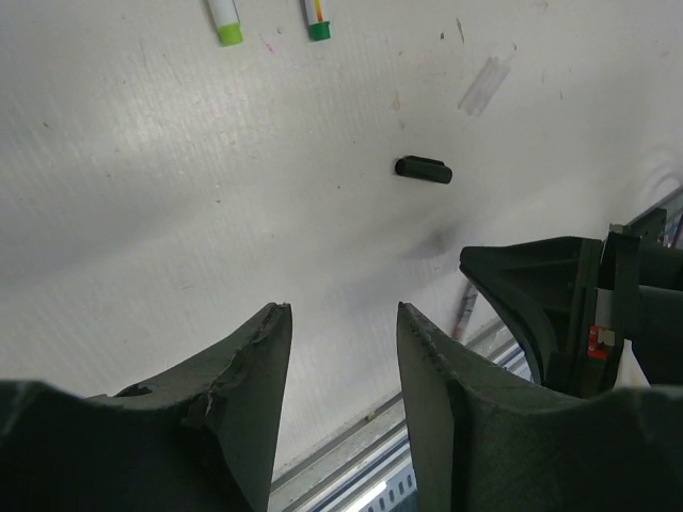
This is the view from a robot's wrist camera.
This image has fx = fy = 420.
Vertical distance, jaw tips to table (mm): 94
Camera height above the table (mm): 208
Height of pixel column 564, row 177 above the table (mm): 0
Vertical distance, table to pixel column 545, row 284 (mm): 80
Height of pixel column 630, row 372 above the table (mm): 140
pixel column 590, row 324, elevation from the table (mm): 121
